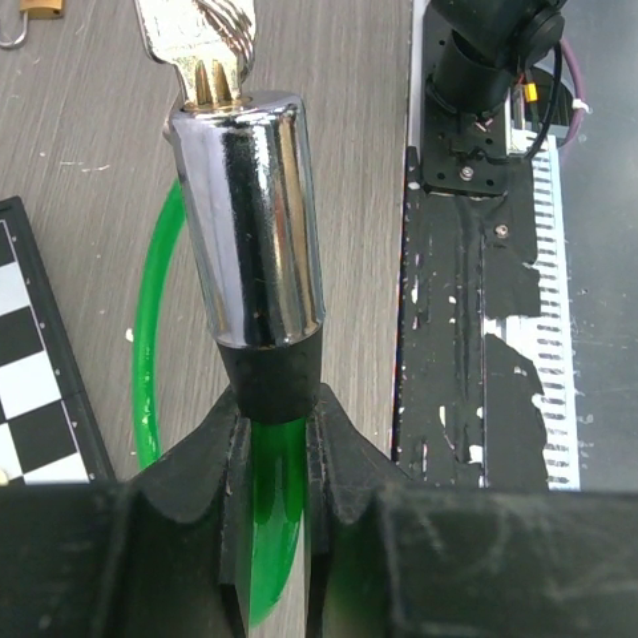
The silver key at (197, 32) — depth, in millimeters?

86 millimeters

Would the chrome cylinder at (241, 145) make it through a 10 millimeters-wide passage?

no

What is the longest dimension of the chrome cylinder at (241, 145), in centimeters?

4.1 centimeters

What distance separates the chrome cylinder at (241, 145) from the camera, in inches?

3.3 inches

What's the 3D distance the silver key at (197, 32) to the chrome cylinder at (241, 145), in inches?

0.8 inches

